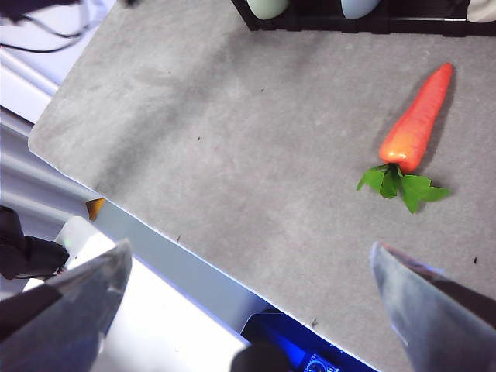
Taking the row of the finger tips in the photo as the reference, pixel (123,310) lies below it.
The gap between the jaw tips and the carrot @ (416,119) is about 300mm.
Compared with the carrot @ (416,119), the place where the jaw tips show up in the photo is lower.
